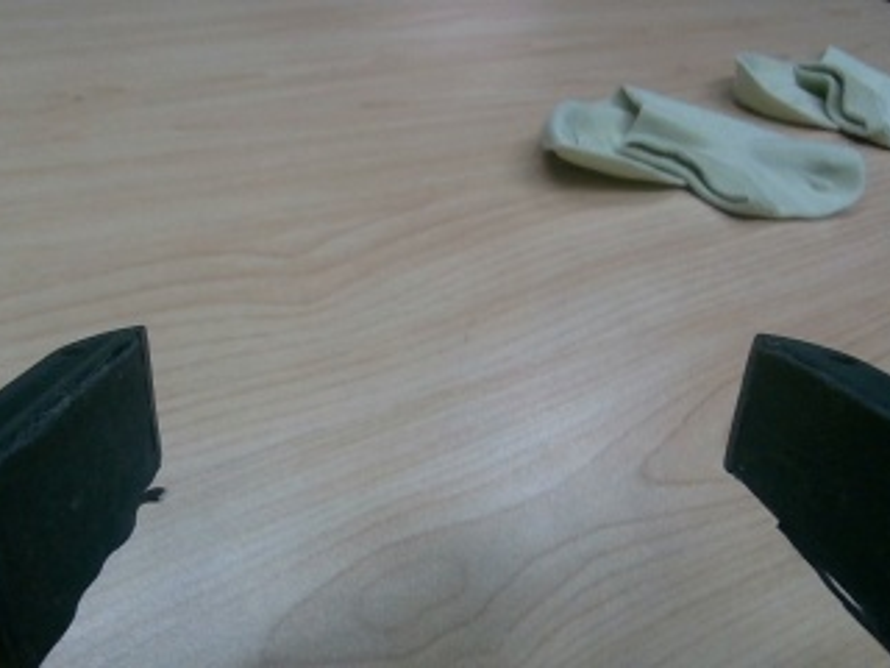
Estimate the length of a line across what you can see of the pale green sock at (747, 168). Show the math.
True size ≈ 13.2 cm
Edges: (555, 113), (855, 199)
Apparent size = √((855 − 555)² + (199 − 113)²) = 312 px
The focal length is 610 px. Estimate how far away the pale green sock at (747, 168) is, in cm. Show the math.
Distance = focal length × true size / apparent size = 610 × 13.2 / 312 = 25.8 cm
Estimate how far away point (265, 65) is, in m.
0.342
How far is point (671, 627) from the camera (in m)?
0.124
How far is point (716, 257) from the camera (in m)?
0.222
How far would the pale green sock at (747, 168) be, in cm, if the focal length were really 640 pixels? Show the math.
Distance = focal length × true size / apparent size = 640 × 13.2 / 312 = 27.1 cm
